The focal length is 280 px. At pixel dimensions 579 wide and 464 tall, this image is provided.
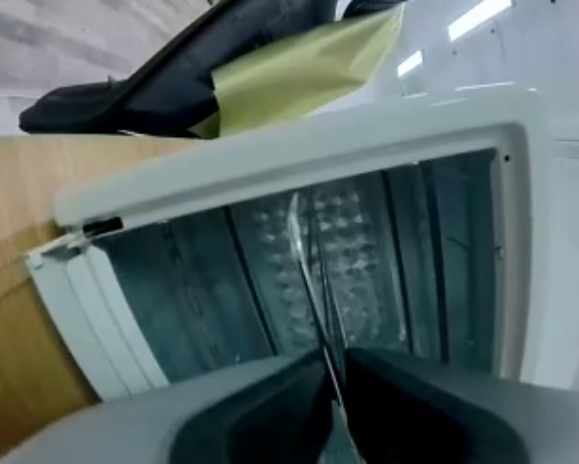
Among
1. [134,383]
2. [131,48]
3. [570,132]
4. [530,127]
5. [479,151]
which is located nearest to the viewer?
[530,127]

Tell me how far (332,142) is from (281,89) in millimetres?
560

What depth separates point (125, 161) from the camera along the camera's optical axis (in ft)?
0.781

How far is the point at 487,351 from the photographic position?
0.163 meters

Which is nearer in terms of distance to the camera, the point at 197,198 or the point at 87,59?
the point at 197,198

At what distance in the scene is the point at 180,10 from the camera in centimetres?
220.3

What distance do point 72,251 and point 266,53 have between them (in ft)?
1.542

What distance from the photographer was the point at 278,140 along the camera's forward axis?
11.0 cm

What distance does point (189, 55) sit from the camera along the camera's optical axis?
388mm

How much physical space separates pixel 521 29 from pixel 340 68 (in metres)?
3.204

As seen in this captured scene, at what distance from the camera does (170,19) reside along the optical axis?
2034mm

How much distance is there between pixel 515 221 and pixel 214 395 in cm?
15.2

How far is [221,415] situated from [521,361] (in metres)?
0.179

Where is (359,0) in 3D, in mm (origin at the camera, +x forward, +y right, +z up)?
(392, 107, 397)

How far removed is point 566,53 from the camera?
1582 millimetres

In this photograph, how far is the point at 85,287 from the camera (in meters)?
0.140

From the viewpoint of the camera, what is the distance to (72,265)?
0.134 m

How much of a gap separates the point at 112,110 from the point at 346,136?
47.0 cm

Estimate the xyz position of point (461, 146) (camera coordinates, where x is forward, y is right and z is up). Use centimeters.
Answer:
(10.9, 7.6, 3.8)

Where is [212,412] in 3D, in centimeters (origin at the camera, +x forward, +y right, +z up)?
(6.9, -2.1, -4.7)

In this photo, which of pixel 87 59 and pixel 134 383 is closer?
pixel 134 383

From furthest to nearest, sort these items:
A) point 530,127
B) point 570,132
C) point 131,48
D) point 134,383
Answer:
point 570,132
point 131,48
point 134,383
point 530,127

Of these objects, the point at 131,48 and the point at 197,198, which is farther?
the point at 131,48
